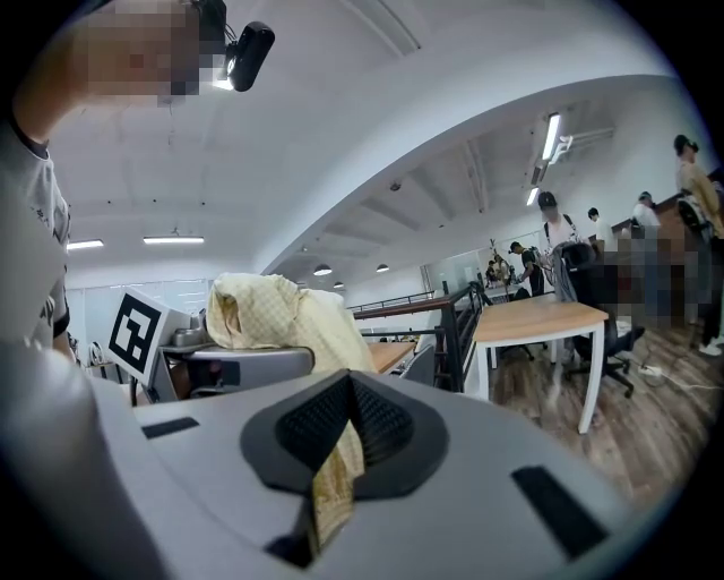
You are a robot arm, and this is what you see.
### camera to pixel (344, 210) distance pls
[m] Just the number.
1.70

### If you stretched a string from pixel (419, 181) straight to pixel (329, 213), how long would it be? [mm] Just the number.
2728

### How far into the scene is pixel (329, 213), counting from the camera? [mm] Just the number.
1721

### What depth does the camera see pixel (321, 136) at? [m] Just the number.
1.71

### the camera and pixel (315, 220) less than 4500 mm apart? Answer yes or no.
Yes

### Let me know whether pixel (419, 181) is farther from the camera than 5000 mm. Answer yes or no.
No

